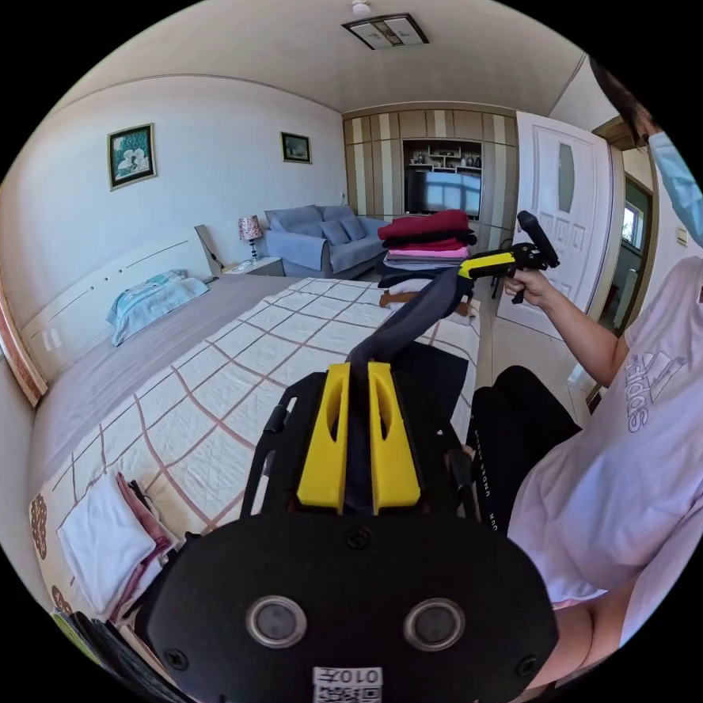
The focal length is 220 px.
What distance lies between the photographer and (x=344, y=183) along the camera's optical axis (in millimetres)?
3359

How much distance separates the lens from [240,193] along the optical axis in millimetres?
1911

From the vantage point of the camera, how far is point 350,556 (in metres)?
0.039

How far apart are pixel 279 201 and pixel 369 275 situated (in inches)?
59.52

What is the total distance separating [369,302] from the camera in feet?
3.146

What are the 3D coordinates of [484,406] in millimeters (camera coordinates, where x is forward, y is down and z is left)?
(566, 154, -386)

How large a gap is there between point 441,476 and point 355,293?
1.051 meters

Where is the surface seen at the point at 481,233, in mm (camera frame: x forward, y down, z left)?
(2958, -1932, -2079)

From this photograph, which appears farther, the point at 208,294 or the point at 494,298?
the point at 494,298

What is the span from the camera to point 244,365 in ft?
2.149

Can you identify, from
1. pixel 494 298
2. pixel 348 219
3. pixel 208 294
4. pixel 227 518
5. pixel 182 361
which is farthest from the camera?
pixel 348 219

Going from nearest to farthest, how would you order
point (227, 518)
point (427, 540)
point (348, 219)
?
point (427, 540) → point (227, 518) → point (348, 219)

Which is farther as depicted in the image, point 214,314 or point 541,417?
point 214,314

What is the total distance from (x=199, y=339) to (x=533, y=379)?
1.245 metres

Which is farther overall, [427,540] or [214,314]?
[214,314]

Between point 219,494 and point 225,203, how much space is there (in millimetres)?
2573

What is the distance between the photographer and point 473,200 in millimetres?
2794

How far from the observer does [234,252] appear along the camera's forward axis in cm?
208.9

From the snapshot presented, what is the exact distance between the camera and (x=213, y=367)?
66.0 cm

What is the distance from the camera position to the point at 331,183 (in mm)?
3079

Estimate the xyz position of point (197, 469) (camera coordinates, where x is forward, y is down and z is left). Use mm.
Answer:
(365, 247, 331)

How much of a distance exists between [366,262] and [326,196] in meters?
1.490

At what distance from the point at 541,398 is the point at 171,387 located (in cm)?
113.1
